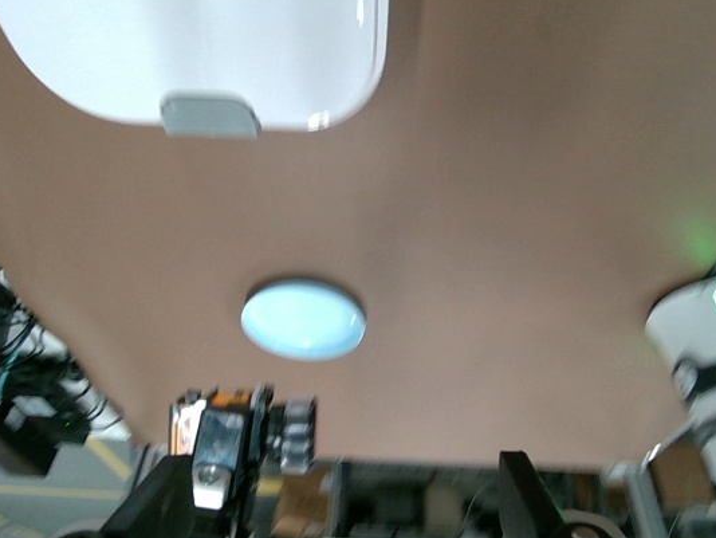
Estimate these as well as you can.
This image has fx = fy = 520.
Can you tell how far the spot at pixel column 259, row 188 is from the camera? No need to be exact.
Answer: 60 centimeters
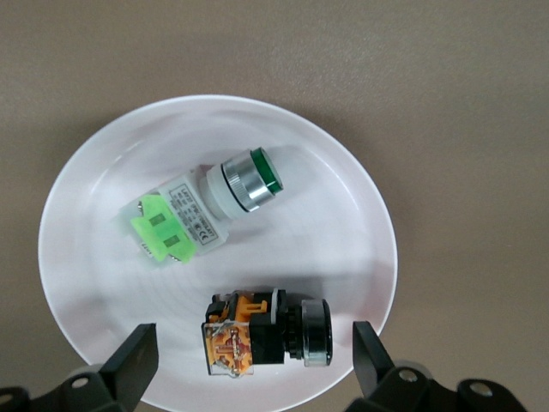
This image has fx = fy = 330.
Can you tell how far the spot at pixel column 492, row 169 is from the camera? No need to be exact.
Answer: 17 centimeters
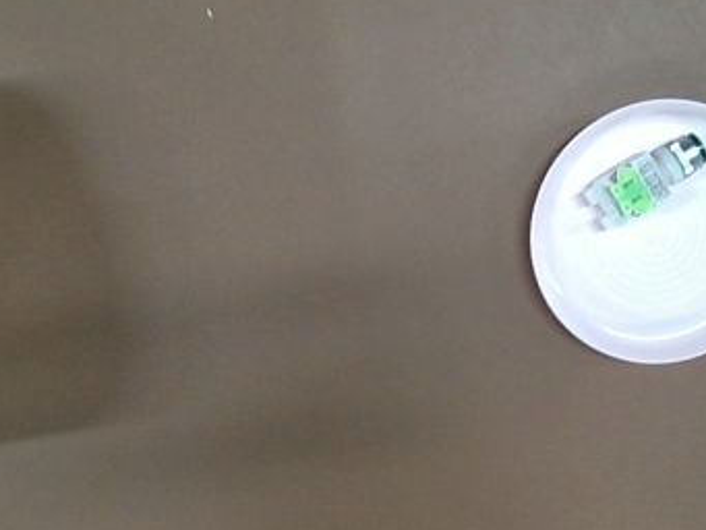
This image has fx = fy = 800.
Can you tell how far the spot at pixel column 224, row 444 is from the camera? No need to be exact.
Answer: 62 centimeters
